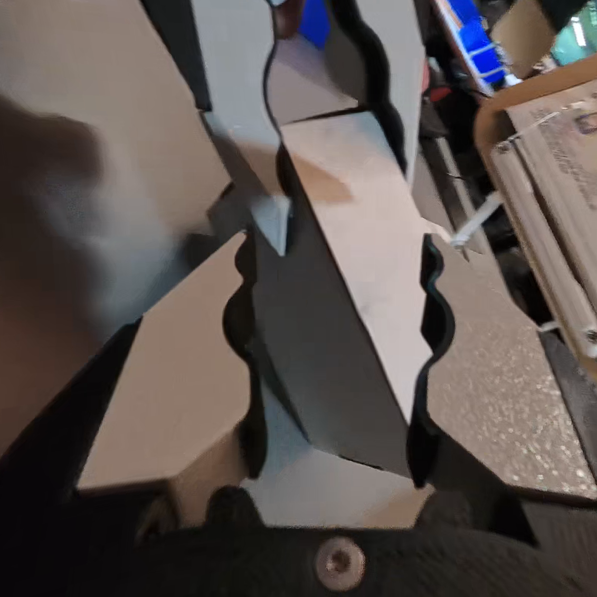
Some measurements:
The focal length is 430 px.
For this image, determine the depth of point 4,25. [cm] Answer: around 21.9 centimetres
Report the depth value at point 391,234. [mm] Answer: around 171 millimetres
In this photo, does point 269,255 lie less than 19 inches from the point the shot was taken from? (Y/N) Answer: Y
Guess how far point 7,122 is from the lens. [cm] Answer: around 20.2 centimetres
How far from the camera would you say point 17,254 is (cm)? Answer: around 18.5 centimetres
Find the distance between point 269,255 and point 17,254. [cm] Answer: around 10.2 centimetres
